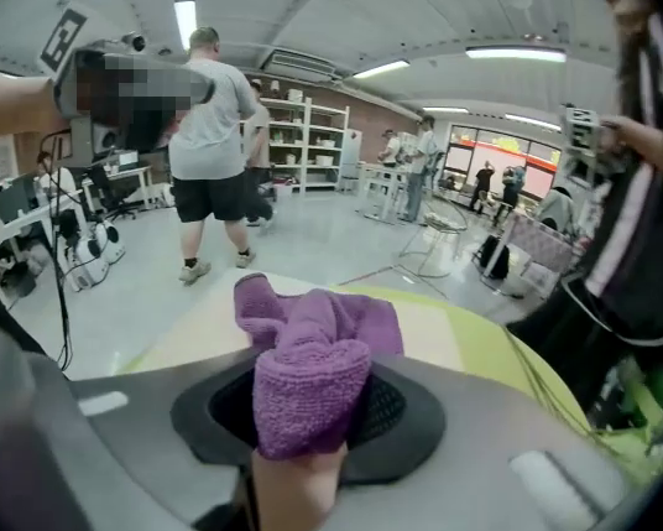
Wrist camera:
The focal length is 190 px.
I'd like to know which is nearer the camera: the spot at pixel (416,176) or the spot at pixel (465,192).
The spot at pixel (416,176).

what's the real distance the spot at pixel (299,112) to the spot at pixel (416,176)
275 centimetres.

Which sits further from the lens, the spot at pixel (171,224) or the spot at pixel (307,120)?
The spot at pixel (307,120).

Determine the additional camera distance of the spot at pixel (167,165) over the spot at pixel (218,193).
146 centimetres.

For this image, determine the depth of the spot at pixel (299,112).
316 centimetres.

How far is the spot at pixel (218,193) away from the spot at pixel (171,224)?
182 centimetres.

